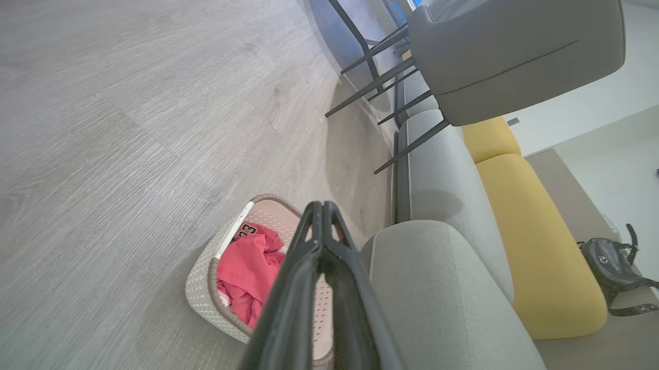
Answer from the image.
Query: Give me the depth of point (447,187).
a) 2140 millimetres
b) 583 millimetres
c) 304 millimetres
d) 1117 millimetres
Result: d
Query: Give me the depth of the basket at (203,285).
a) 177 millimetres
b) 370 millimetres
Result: b
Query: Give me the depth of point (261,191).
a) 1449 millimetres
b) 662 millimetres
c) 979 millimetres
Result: b
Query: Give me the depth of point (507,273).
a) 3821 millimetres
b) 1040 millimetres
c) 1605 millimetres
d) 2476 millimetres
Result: b
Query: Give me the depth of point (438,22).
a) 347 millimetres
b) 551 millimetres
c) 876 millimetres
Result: c
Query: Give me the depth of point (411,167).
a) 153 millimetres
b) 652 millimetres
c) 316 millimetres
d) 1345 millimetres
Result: d
